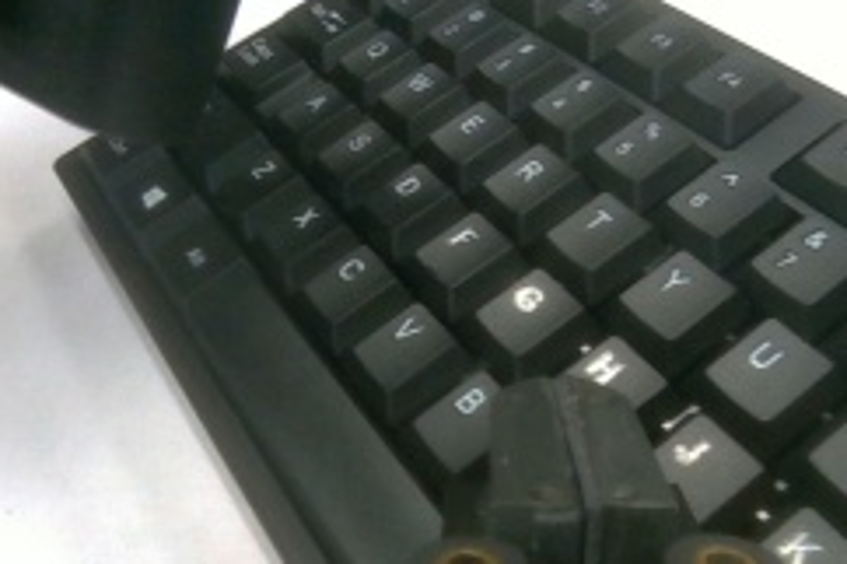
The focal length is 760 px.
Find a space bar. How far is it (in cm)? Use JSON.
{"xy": [369, 520], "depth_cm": 11.3}
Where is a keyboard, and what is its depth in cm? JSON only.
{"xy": [505, 187], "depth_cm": 13.9}
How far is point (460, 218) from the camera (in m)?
0.140
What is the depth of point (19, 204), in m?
0.197
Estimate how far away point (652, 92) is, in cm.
14.7
